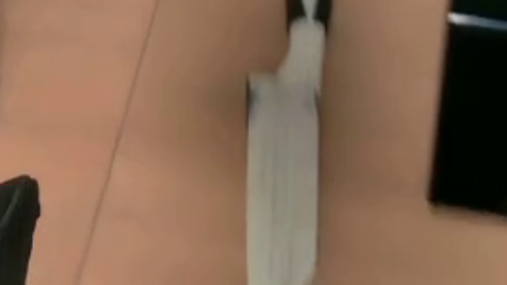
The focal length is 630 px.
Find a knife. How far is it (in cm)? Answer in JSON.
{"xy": [282, 92], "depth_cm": 40.0}
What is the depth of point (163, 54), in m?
0.432
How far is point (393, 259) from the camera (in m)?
0.371
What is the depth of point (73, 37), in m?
0.441
